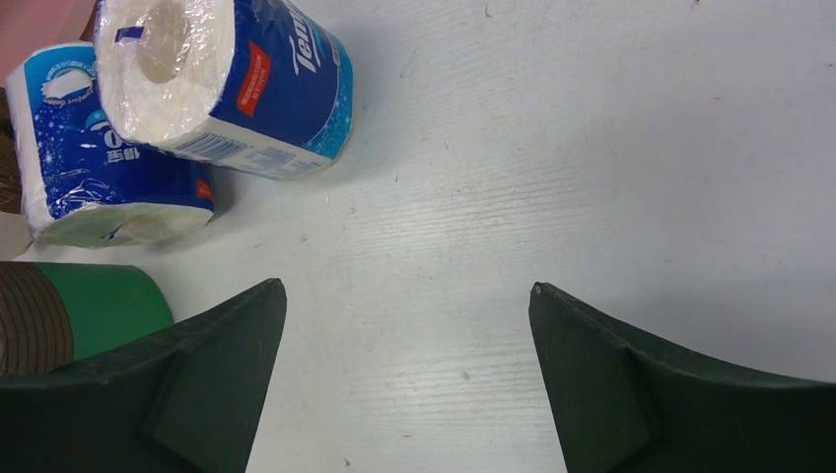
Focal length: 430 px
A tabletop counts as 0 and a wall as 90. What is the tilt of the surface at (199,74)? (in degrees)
1
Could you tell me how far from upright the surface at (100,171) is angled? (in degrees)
50
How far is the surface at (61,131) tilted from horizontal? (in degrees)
18
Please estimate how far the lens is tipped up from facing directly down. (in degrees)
21
